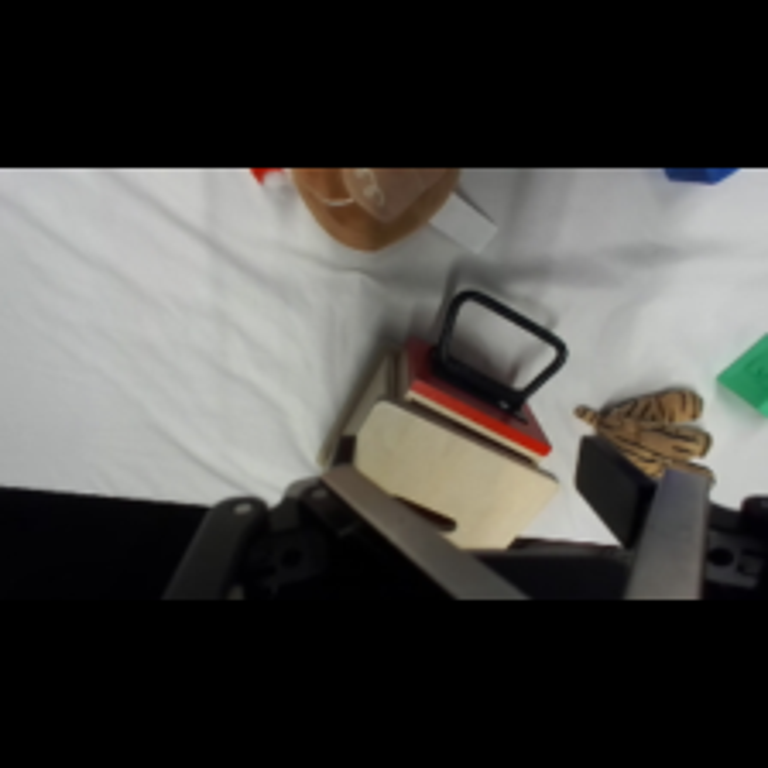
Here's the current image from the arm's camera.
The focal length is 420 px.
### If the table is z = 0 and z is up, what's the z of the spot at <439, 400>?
0.096 m.

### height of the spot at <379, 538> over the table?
0.294 m.

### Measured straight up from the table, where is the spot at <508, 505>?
0.109 m.

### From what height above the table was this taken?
0.357 m.

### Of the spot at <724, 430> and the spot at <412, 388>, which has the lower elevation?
The spot at <724, 430>.

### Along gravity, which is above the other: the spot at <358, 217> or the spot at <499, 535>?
The spot at <499, 535>.

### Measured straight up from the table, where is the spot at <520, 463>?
0.106 m.

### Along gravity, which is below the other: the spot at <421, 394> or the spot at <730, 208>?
The spot at <730, 208>.

